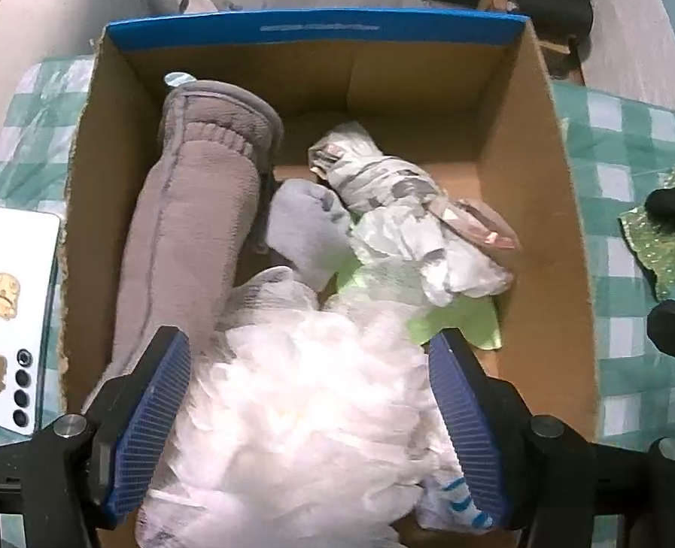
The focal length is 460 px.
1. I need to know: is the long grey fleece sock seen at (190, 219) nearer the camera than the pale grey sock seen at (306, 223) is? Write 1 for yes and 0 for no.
1
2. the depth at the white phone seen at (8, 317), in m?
Around 0.250 m.
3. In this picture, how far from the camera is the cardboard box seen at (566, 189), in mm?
Around 185 mm.
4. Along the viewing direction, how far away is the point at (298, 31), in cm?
Around 19.6 cm.
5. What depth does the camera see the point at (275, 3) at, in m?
Around 1.028 m.
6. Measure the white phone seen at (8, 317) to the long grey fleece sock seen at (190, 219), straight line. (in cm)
Around 17.7 cm.
